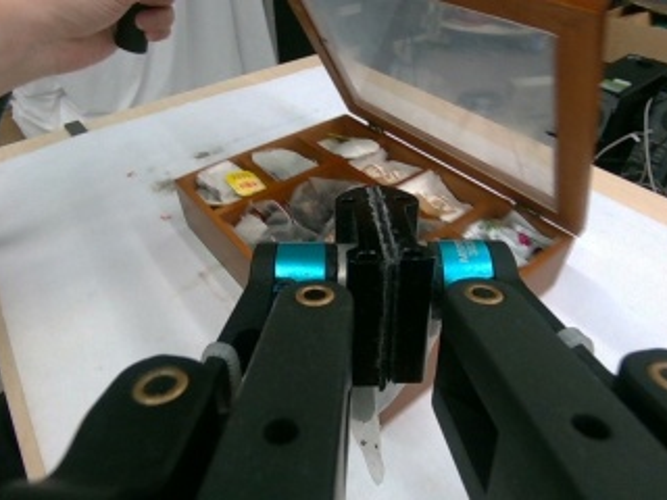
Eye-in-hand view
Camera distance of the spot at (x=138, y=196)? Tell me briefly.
Maybe 46.0 centimetres.

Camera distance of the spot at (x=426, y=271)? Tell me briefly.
Maybe 8.9 centimetres.

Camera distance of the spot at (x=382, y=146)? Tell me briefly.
Maybe 43.4 centimetres.

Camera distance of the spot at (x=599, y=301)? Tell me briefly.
Maybe 34.9 centimetres.

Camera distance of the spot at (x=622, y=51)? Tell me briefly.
Maybe 216.6 centimetres.

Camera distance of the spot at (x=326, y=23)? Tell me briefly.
Maybe 35.4 centimetres.

